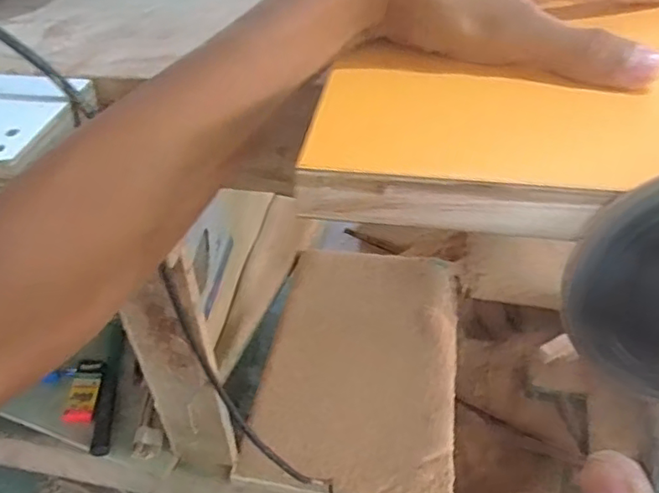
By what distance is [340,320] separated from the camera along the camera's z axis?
3.072 ft

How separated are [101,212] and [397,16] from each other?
0.521 ft

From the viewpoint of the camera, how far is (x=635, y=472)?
0.156 meters

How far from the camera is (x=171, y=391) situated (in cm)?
68.6

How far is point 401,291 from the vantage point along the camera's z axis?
3.196 feet

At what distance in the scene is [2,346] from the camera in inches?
9.08

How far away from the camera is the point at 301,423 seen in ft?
2.670

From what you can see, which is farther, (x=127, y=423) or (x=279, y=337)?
(x=279, y=337)

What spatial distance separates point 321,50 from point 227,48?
0.146ft

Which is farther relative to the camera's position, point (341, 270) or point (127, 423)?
point (341, 270)

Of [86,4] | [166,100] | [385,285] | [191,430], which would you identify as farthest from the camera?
[385,285]

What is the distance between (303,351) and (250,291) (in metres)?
0.172

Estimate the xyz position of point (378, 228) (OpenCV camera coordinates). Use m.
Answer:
(0.110, -0.042, 1.395)

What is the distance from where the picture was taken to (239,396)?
1.125 m

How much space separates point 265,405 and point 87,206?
2.110 ft

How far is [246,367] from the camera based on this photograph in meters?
1.152

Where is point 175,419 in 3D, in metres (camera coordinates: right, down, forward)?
(-0.197, 0.220, 0.721)

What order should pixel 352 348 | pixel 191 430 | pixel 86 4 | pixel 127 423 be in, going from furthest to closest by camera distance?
pixel 352 348 → pixel 127 423 → pixel 191 430 → pixel 86 4

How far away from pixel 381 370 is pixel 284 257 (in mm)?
317

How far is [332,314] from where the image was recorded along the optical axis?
946 millimetres

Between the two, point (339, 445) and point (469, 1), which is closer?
point (469, 1)

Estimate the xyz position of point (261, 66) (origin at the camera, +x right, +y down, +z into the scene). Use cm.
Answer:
(-3.1, -8.0, 25.8)

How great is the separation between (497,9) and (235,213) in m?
0.843
